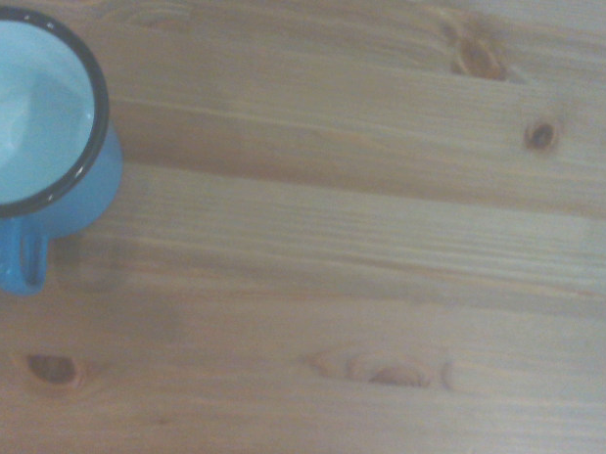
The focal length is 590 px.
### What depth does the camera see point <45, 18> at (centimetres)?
~25.7 cm

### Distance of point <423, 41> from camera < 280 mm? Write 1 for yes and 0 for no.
0

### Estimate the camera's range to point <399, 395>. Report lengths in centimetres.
~32.5 cm

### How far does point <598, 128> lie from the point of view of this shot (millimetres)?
~376 mm

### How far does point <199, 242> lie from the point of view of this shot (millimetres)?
~326 mm

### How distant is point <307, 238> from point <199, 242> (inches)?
~2.4 in

